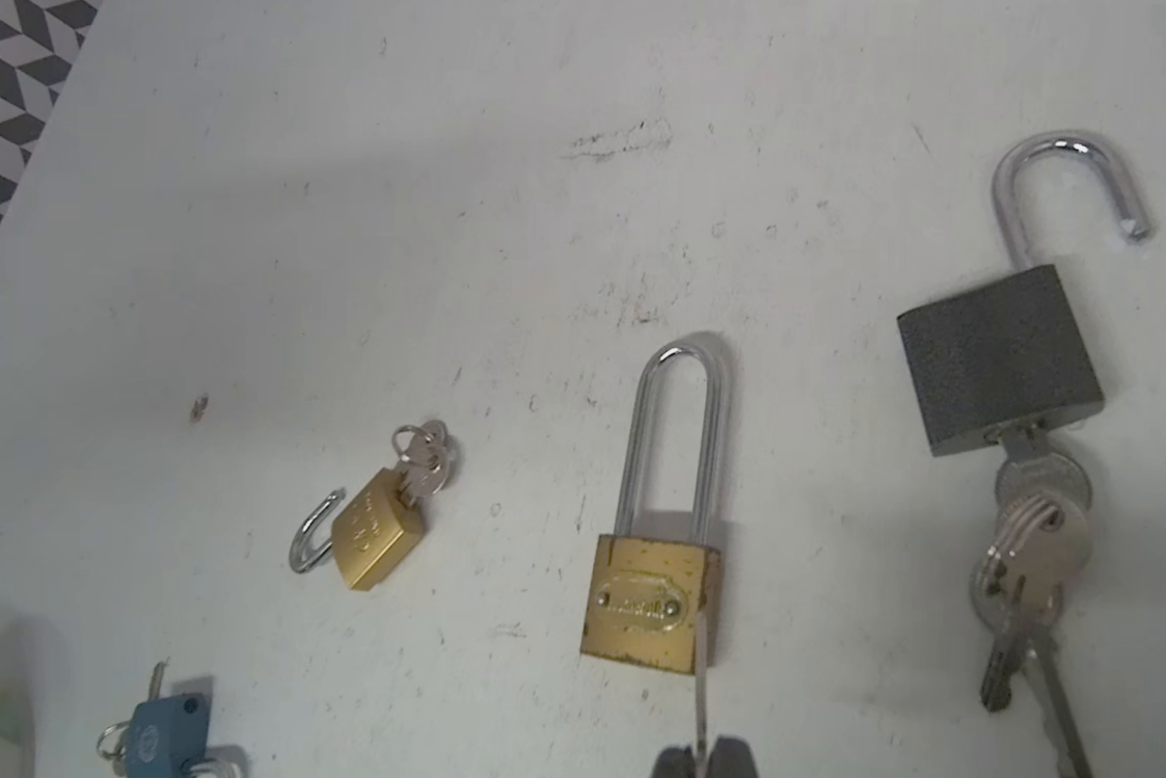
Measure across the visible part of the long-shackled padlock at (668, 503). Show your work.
True size ≈ 7.3 cm
Endpoints: (637, 664), (701, 342)
Size in the image = √((701 - 637)² + (664 - 342)²) = 328 px
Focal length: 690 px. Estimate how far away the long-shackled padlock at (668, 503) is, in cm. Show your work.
Depth = focal length · true size / size in the image = 690 · 7.3 / 328 = 15.4 cm
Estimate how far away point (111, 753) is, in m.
0.234
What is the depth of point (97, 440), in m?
0.318
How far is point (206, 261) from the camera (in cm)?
32.2
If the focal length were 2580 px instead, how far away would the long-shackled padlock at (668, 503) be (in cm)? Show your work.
Depth = focal length · true size / size in the image = 2580 · 7.3 / 328 = 57.4 cm
